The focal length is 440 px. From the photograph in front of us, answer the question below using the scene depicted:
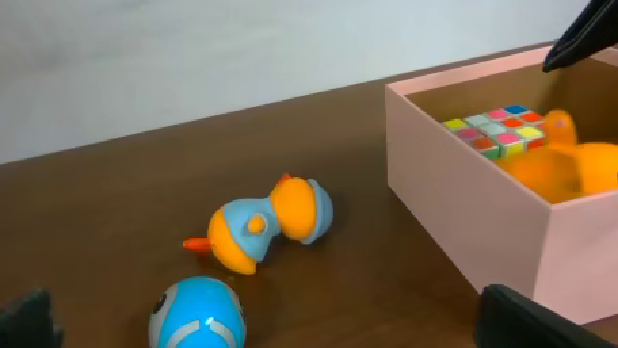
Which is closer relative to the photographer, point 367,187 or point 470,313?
point 470,313

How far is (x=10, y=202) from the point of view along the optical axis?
18.97 inches

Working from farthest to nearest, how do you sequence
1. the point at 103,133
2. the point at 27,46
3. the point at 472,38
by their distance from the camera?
the point at 472,38
the point at 103,133
the point at 27,46

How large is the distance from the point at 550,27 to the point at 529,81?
0.36 metres

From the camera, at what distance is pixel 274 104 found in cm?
62.7

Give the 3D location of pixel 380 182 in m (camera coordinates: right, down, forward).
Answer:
(0.068, 0.008, 0.439)

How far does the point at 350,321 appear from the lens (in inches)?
11.95

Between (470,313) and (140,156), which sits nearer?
(470,313)

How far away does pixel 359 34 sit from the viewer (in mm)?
617

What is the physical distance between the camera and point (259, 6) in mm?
560

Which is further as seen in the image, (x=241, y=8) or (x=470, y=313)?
(x=241, y=8)

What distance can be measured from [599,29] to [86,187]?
491mm

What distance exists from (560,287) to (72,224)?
0.42 meters

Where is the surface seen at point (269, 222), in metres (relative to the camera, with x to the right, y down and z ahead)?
(-0.031, 0.037, 0.337)

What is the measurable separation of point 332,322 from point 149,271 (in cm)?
16.2

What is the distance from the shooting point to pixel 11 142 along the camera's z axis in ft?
1.83

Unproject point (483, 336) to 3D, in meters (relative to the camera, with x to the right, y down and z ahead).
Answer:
(0.037, 0.035, 0.099)

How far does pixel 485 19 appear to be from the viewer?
0.66 metres

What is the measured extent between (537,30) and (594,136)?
361 mm

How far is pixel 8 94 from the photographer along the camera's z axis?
20.74 inches

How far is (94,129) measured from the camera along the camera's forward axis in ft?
1.91

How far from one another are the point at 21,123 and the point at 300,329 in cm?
48.2

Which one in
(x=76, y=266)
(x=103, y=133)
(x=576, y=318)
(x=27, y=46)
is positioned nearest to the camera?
(x=576, y=318)
